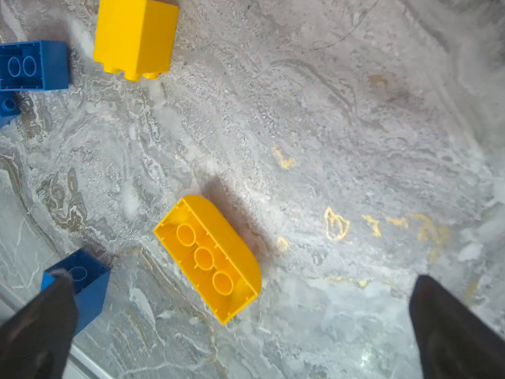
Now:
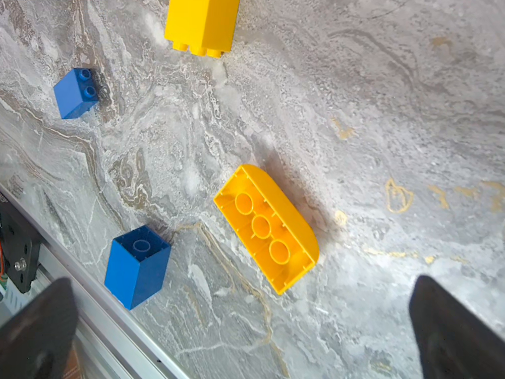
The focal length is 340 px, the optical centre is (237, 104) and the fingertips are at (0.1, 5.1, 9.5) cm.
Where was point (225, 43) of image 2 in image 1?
[162, 65]
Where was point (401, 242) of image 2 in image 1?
[338, 267]
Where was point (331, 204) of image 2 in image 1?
[273, 231]
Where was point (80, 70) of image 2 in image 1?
out of view
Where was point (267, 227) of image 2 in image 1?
[210, 259]
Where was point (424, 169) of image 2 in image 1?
[360, 200]
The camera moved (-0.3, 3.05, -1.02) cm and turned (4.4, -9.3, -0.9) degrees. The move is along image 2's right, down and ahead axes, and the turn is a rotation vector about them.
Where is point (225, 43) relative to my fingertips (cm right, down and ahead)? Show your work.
Same point in image 1: (162, 65)
Lens distortion: small
Corrected for the turn = (162, 65) rotated by (-4.4, 9.3, 0.9) degrees = (219, 91)
Disparity in y = 91 − 43 = 48 px
Pixels from centre = 91 − 104 = -13 px
Depth = (focal length × move down − pixels from centre × move ahead) ÷ disparity = (340 × 3.05 − (-13) × (-1.02)) ÷ 48 = (1037 − 13.26) ÷ 48 = 1023.74 ÷ 48 = 21.3 cm
Right of the camera ≈ -0.7 cm
Down from the camera ≈ -3.6 cm
Offset = (right, down, depth) − fingertips = (-0.7, -3.6, 21.3) − (0.1, 5.1, 9.5) = (-0.8, -8.7, 11.8) cm
Between the fingers? no
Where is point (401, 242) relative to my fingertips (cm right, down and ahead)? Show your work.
Same point in image 1: (338, 267)
Lens distortion: small
Corrected for the turn = (338, 267) rotated by (-4.4, 9.3, 0.9) degrees = (405, 315)
Disparity in y = 315 − 242 = 73 px
Pixels from centre = 315 − 104 = 211 px
Depth = (focal length × move down − pixels from centre × move ahead) ÷ disparity = (340 × 3.05 − 211 × (-1.02)) ÷ 73 = (1037 − (-215.22)) ÷ 73 = 1252.22 ÷ 73 = 17.2 cm
Right of the camera ≈ 8.4 cm
Down from the camera ≈ 6.5 cm
Offset = (right, down, depth) − fingertips = (8.4, 6.5, 17.2) − (0.1, 5.1, 9.5) = (8.3, 1.4, 7.7) cm
Between the fingers? no
